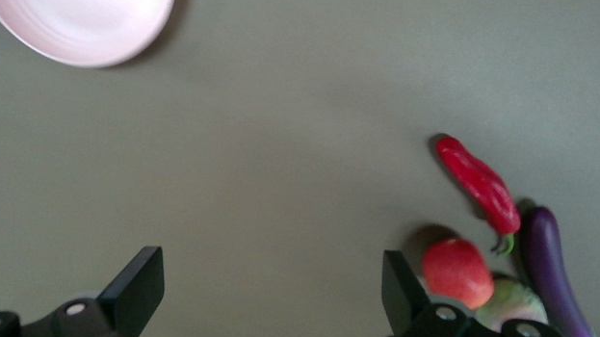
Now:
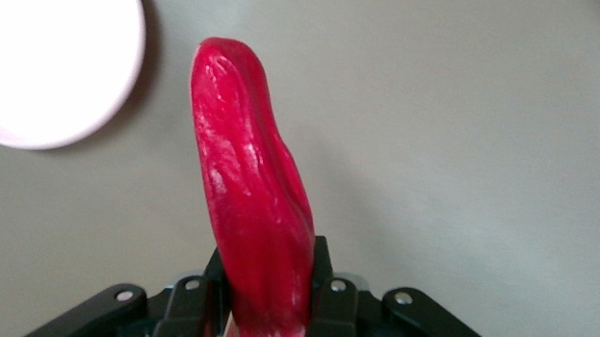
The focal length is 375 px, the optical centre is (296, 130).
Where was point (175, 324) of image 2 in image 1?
on the gripper
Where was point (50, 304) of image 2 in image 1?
[171, 182]
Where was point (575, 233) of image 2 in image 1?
[584, 10]
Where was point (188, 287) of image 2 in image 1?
on the gripper
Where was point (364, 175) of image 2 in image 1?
[391, 10]
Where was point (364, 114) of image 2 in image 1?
out of view
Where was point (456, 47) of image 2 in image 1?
out of view
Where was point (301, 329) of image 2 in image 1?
moved
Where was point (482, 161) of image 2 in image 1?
out of view
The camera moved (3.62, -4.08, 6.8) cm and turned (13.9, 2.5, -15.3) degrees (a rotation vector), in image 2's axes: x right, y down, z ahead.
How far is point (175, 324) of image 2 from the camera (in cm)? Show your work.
Match in image 1: it moves with the camera, so can't triangulate
Estimated depth ≈ 9.1 cm
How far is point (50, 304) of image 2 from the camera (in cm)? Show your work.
Match in image 1: (171, 182)
Lens distortion: small
Without the rotation = (171, 182) rotated by (-13.9, -2.5, 15.3) degrees = (123, 240)
Shift in x = 123 − 50 = 73 px
Pixels from centre = 123 − 296 = -173 px
Depth = (focal length × move right − pixels from centre × move ahead) ÷ shift = (375 × 3.62 − (-173) × 6.8) ÷ 73 = (1357.5 − (-1176.4)) ÷ 73 = 2533.9 ÷ 73 = 34.7 cm
